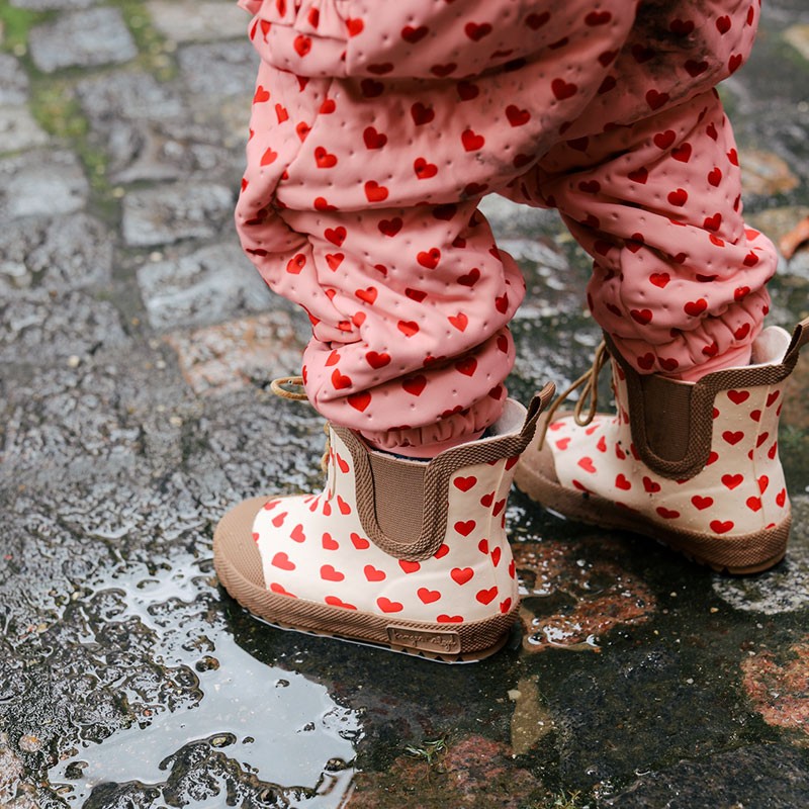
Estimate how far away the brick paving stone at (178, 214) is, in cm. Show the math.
Opposite edges: (122, 219), (234, 204)
Real size ~ 25.1 cm
Apparent size = sqrt((234 - 122)**2 + (219 - 204)**2) = 113 px
Focal length ~ 1080 px
Distance from the camera = focal length * real size / apparent size = 1080 * 25.1 / 113 = 239.9 cm
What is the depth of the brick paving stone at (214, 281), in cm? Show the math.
Opposite edges: (144, 302), (257, 273)
Real size ~ 23.7 cm
Apparent size = sqrt((257 - 144)**2 + (302 - 273)**2) = 117 px
Distance from the camera = focal length * real size / apparent size = 1080 * 23.7 / 117 = 218.8 cm
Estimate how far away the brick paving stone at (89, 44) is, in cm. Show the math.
Opposite edges: (29, 47), (130, 34)
Real size ~ 29.5 cm
Apparent size = sqrt((130 - 29)**2 + (47 - 34)**2) = 102 px
Distance from the camera = focal length * real size / apparent size = 1080 * 29.5 / 102 = 312.4 cm
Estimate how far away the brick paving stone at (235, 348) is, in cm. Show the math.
Opposite edges: (180, 367), (301, 341)
Real size ~ 23.1 cm
Apparent size = sqrt((301 - 180)**2 + (367 - 341)**2) = 124 px
Distance from the camera = focal length * real size / apparent size = 1080 * 23.1 / 124 = 201.2 cm
